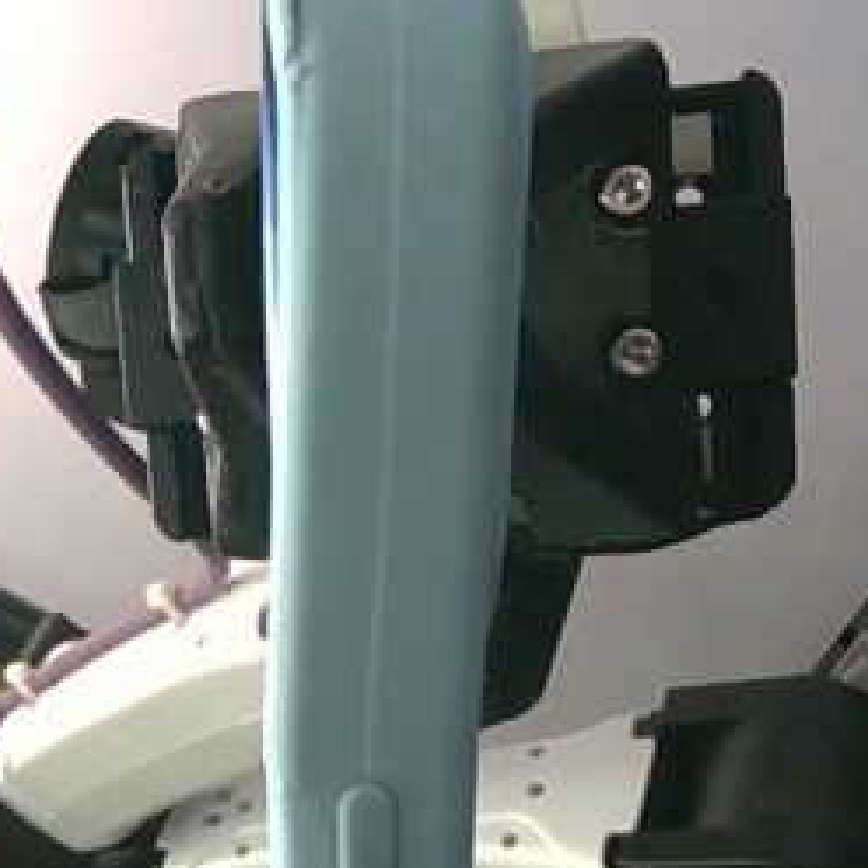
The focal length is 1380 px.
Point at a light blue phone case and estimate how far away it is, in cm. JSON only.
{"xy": [393, 15], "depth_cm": 6.8}
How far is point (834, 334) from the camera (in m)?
0.651
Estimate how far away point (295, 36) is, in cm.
6.8
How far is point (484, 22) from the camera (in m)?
0.068
